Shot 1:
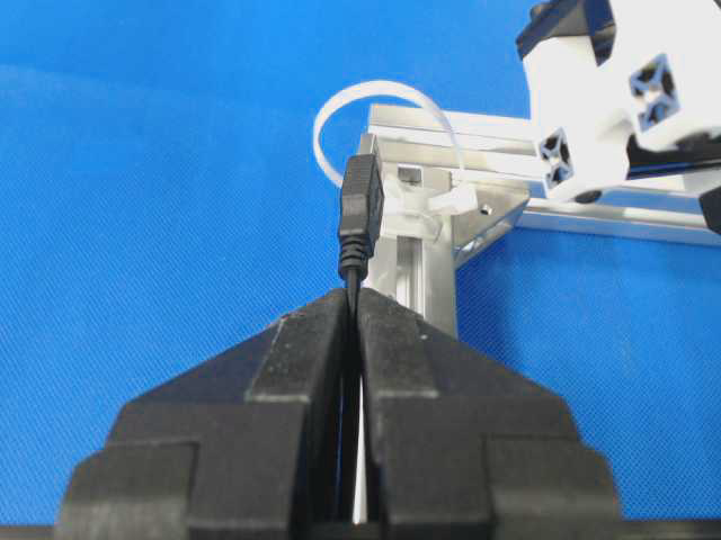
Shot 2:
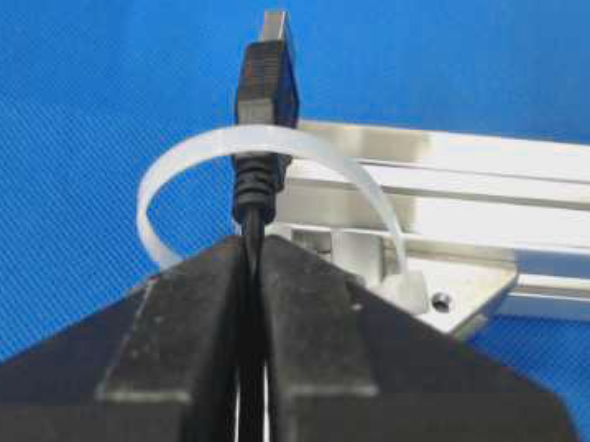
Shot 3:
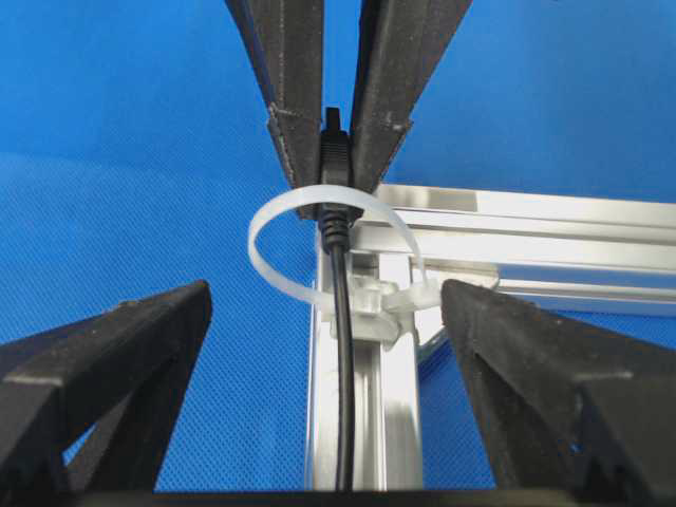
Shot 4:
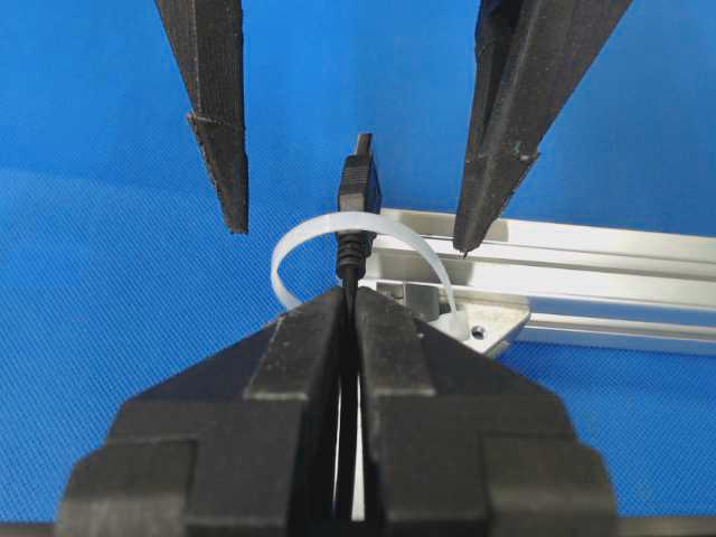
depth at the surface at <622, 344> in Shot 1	25 cm
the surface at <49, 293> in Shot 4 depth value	24 cm
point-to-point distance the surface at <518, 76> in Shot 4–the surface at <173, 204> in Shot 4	17 cm
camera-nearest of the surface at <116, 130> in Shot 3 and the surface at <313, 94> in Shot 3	the surface at <313, 94> in Shot 3
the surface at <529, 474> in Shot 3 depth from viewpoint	11 cm
